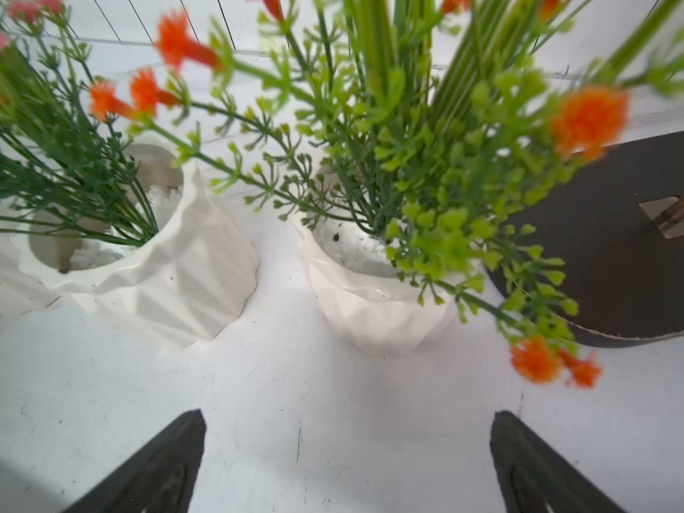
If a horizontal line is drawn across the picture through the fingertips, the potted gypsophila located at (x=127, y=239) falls above it.
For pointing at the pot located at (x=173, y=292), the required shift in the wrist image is up.
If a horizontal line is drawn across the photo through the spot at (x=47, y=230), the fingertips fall below it.
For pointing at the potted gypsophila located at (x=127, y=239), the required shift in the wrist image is up.
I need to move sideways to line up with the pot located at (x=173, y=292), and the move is 8.4 cm left.
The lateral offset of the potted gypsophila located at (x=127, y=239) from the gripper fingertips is 10.7 cm left.
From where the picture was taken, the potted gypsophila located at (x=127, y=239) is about 14.2 cm away.
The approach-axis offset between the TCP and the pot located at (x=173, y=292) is 5.6 cm.
